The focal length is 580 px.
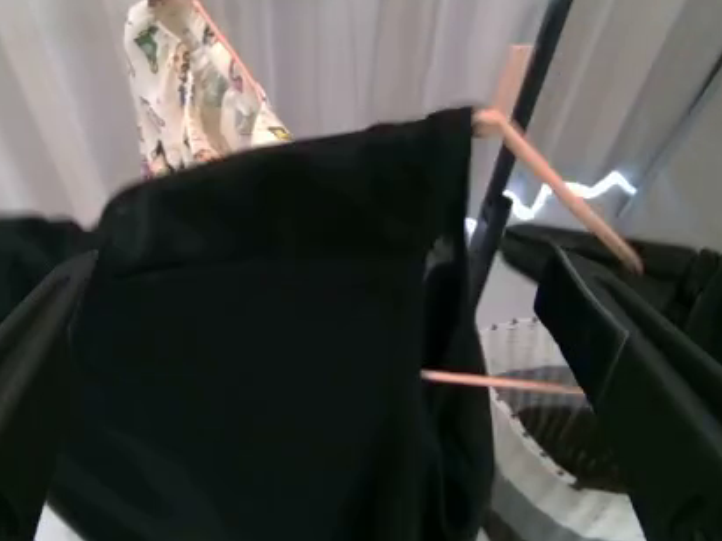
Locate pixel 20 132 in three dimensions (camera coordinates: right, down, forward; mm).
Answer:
(-689, -281, 1076)

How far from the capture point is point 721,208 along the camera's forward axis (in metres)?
1.612

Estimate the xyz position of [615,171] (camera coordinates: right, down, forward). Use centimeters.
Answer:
(77.6, -30.6, 190.6)

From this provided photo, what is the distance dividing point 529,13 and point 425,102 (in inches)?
11.31

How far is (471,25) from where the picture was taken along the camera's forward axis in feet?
4.333

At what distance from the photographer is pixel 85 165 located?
119.8 cm

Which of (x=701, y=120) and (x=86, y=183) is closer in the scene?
(x=86, y=183)

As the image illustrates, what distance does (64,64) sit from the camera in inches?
40.21

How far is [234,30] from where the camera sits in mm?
1079

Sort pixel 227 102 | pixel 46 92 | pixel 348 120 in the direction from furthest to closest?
pixel 348 120
pixel 46 92
pixel 227 102

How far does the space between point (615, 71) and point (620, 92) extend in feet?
0.286

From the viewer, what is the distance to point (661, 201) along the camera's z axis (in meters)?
1.758

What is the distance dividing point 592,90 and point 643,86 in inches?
6.81

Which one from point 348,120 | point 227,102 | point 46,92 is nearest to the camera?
point 227,102

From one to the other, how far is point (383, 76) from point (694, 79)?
86.5 centimetres

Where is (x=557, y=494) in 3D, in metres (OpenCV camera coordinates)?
(0.276, 0.321, 0.856)

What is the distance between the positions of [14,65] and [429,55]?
86.9cm

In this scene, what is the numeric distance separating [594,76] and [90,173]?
129.0 centimetres

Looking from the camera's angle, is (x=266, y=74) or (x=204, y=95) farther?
(x=266, y=74)

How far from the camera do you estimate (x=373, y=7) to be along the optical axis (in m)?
1.177

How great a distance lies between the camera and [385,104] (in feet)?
4.547

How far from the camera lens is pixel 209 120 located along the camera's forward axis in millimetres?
514

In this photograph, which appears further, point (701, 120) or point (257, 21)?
point (701, 120)
